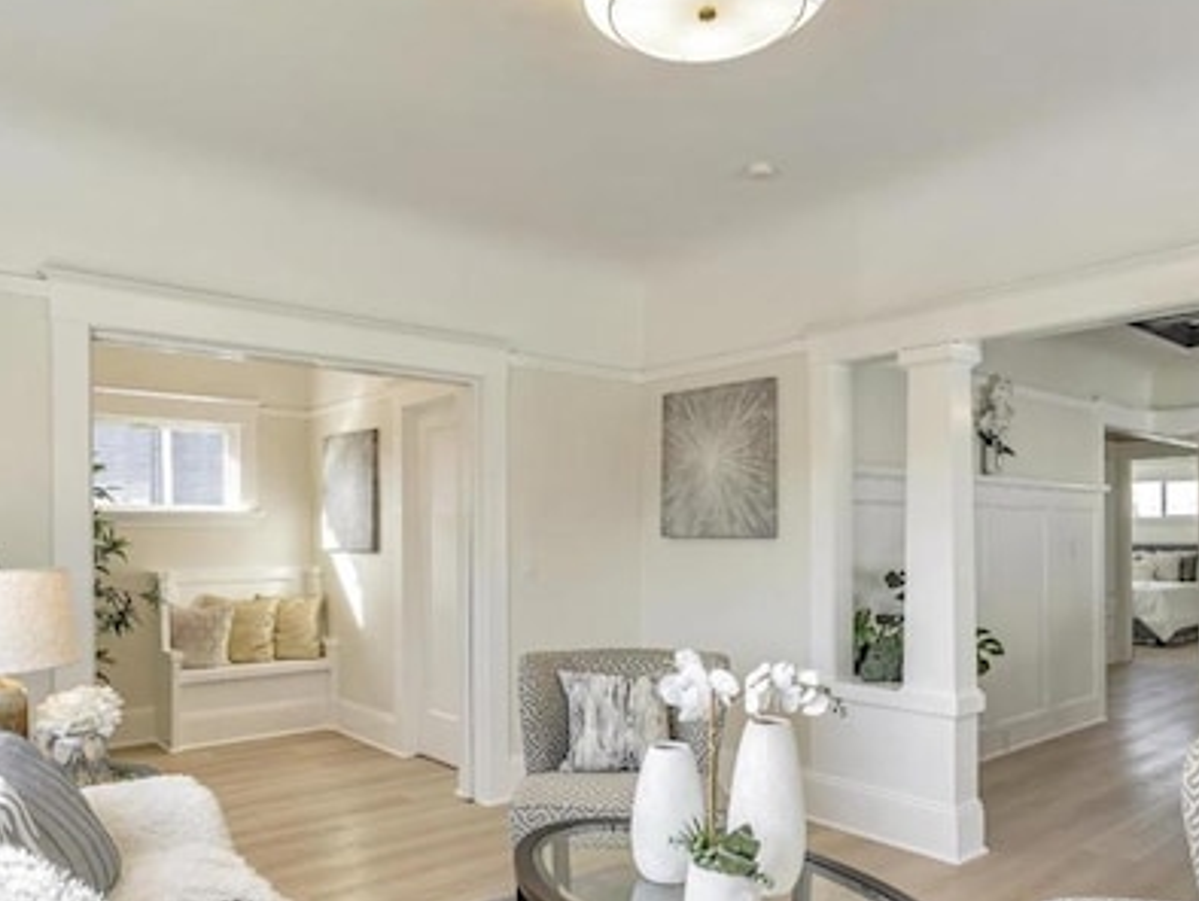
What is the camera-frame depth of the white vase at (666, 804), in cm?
207.0
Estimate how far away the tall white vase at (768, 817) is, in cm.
192.3
